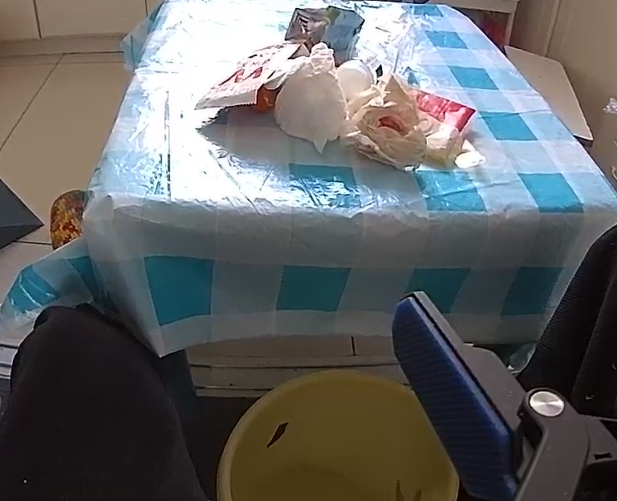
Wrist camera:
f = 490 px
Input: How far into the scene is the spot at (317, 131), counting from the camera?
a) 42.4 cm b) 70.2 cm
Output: a
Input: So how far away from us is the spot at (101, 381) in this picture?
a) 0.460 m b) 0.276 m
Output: b
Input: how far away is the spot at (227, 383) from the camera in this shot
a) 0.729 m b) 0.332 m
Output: a
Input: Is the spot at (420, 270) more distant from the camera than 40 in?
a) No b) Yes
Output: a
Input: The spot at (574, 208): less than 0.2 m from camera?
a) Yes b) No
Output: b
